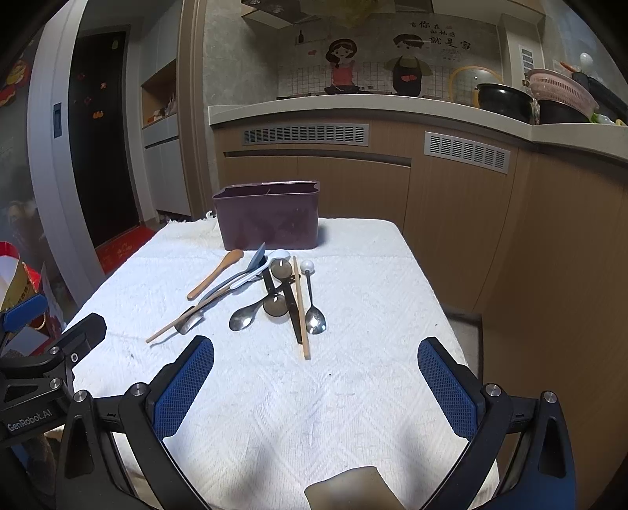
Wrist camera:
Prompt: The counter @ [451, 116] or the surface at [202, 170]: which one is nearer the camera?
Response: the counter @ [451, 116]

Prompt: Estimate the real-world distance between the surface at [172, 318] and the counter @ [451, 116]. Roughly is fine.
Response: approximately 85cm

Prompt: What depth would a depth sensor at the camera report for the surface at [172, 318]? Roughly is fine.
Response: approximately 29cm

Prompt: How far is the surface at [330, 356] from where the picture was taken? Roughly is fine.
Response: approximately 24cm

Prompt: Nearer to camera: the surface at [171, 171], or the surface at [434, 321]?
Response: the surface at [434, 321]

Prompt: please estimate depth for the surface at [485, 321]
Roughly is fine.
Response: approximately 78cm

